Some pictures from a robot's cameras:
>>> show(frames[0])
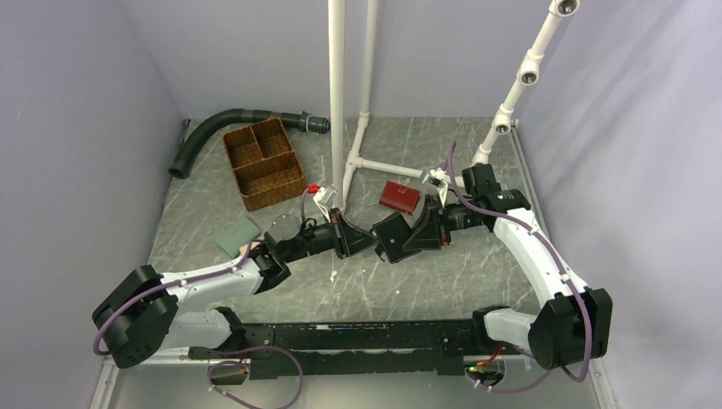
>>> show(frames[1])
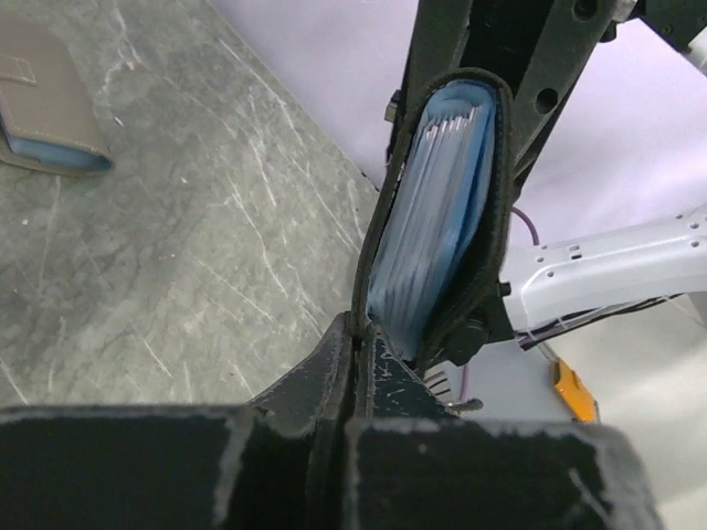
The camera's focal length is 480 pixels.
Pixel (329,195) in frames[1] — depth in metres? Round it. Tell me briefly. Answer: Pixel (329,195) in frames[1] is at a depth of 0.58 meters.
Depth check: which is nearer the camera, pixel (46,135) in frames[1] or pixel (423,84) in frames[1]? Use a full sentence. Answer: Checking pixel (46,135) in frames[1] against pixel (423,84) in frames[1], the one with less depth is pixel (423,84) in frames[1].
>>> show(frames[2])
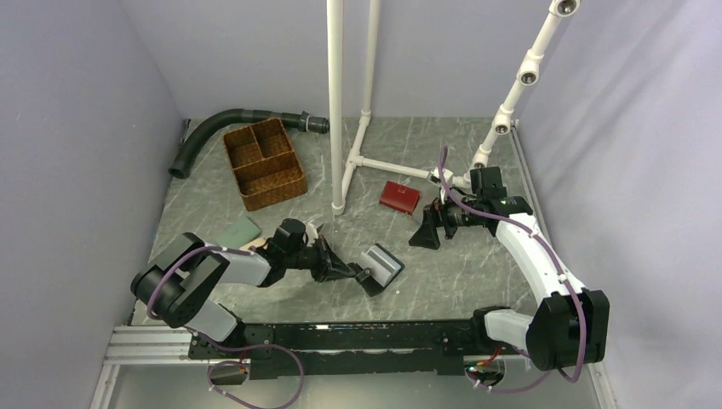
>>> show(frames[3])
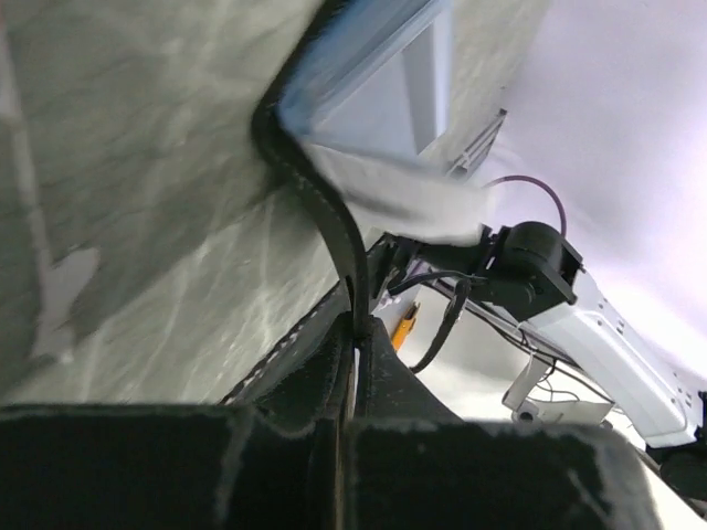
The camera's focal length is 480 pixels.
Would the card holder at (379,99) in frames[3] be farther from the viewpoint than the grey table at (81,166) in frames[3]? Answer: Yes
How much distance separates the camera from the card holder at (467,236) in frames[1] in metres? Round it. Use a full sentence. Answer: Measured from the camera, the card holder at (467,236) in frames[1] is 0.13 meters away.
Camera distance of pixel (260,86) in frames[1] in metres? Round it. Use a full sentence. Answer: The distance from the camera to pixel (260,86) in frames[1] is 0.58 meters.
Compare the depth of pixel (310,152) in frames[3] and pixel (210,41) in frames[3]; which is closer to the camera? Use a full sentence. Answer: Weighing pixel (310,152) in frames[3] against pixel (210,41) in frames[3] for camera distance, the nearer is pixel (210,41) in frames[3].
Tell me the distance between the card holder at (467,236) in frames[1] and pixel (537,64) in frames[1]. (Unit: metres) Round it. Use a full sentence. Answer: A straight line from the card holder at (467,236) in frames[1] to pixel (537,64) in frames[1] would be 0.09 meters long.
